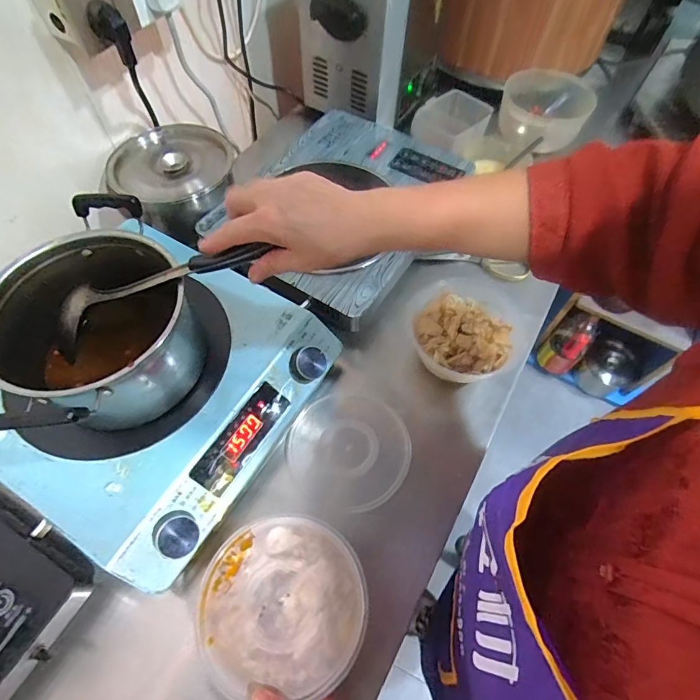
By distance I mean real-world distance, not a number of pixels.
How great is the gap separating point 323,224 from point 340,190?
0.045m

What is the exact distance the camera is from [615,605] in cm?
20.8

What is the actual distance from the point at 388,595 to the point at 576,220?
0.401 metres

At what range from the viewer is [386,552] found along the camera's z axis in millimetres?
464

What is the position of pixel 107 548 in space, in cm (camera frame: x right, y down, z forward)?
(-22.5, 18.4, 39.1)

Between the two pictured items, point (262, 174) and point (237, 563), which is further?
point (262, 174)

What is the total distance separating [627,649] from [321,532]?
0.873ft

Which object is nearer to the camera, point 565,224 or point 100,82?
point 565,224

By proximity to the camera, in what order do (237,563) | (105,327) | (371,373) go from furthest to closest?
1. (371,373)
2. (105,327)
3. (237,563)

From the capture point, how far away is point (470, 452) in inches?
19.94

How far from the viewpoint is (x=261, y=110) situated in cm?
95.7

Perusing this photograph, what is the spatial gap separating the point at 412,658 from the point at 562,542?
1.059 m

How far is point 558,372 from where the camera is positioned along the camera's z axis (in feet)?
4.759

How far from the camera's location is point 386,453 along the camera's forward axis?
501 mm

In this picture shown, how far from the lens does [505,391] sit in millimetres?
556

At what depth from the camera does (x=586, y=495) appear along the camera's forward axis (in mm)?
264

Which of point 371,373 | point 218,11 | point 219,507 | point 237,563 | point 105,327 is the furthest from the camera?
point 218,11

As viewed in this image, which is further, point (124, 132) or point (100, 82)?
point (124, 132)

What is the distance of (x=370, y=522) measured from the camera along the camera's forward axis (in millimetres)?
473

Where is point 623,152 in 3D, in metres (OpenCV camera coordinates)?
(0.183, -0.132, 0.283)

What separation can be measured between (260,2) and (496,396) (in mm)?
889

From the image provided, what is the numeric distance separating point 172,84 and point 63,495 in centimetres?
65.5

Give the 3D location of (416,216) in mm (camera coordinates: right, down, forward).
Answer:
(48, -97, 306)
